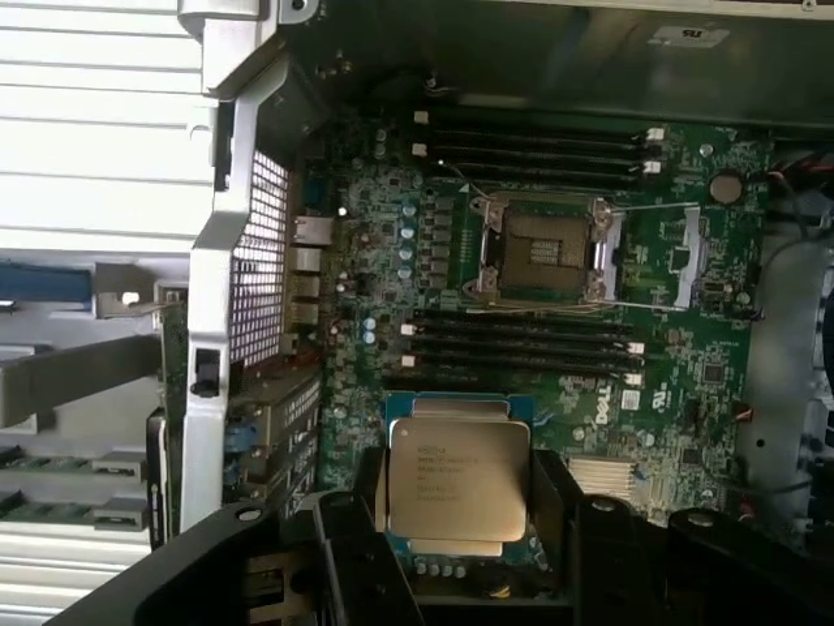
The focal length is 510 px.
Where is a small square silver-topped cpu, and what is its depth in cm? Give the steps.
Position in the image: (459, 472)
Edges: (456, 539), (461, 420)
Apparent span = √((461 − 456)² + (539 − 420)²) = 119 px
Physical span ≈ 3.2 cm
Distance = focal length × physical span ÷ apparent span = 510 × 3.2 ÷ 119 = 13.7 cm
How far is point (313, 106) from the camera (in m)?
0.270
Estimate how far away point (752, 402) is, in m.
0.353
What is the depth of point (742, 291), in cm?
34.3
